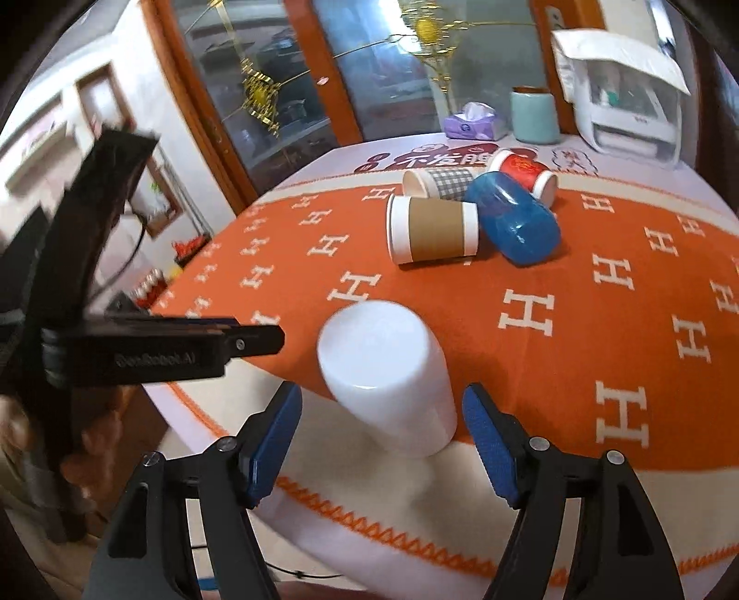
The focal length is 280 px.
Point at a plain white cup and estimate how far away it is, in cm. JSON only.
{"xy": [387, 378], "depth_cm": 10.6}
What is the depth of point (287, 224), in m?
0.48
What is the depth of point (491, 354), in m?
0.20
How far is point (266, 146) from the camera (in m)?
1.07
